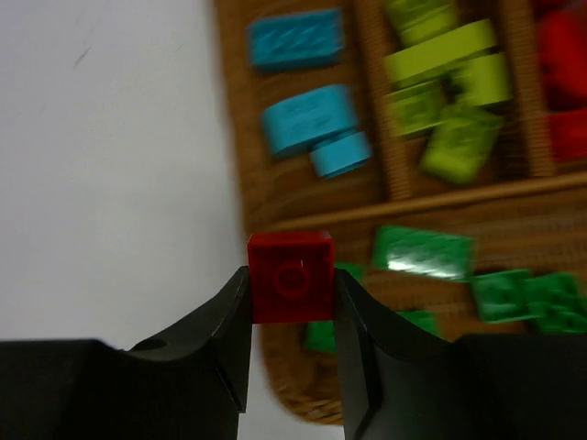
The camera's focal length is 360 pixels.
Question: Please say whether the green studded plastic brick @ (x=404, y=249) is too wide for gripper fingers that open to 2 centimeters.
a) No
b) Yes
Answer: b)

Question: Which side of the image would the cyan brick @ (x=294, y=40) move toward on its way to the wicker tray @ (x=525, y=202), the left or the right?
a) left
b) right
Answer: b)

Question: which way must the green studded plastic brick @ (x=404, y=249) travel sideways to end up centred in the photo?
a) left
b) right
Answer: a)

